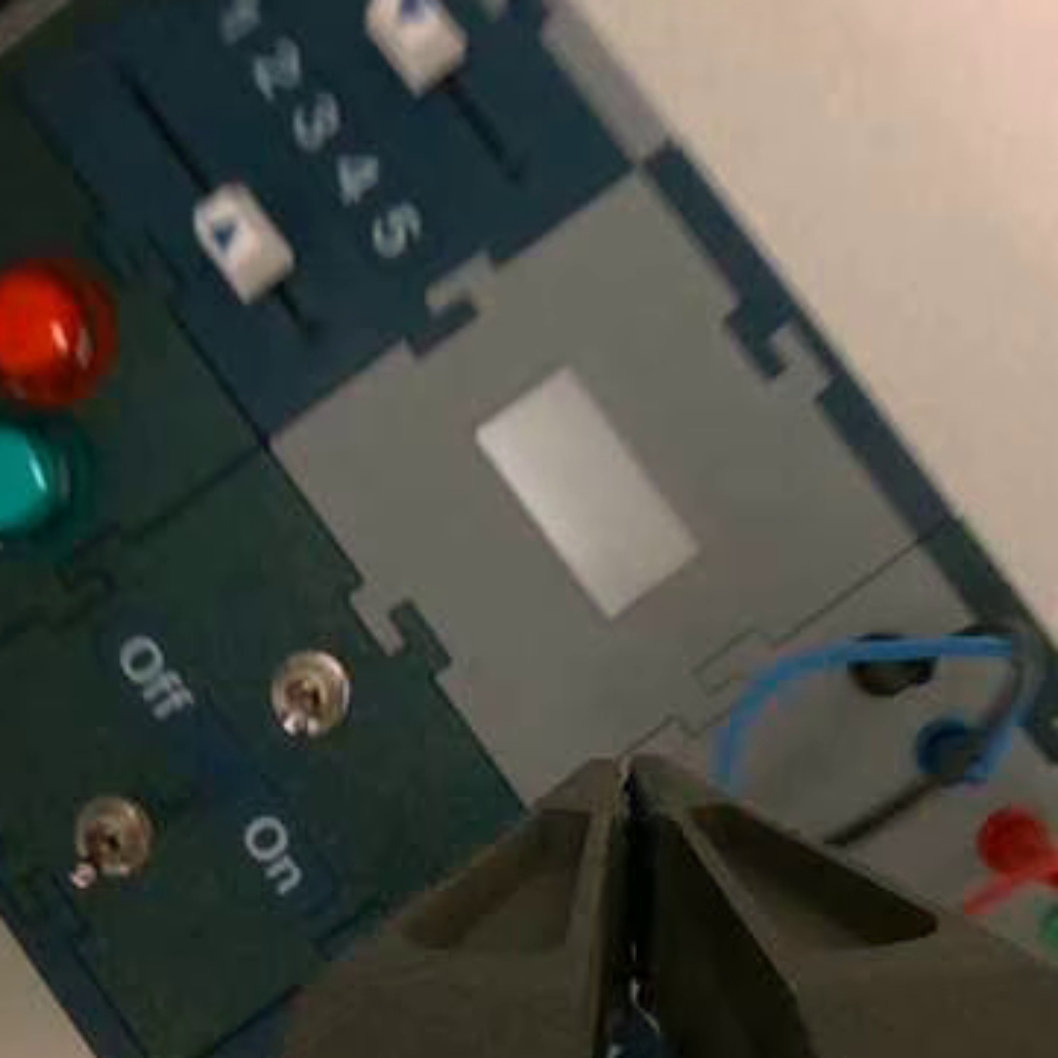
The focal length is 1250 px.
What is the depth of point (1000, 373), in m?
0.343
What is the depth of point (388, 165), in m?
0.268
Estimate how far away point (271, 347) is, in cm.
26.9
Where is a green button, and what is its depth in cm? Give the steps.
Location: (19, 479)
Opposite edges: (11, 423), (11, 540)
Span in the image = 540 − 423 = 117 px
Actual span ≈ 2.5 cm
Depth = focal length × actual span ÷ span in the image = 1250 × 2.5 ÷ 117 = 26.7 cm
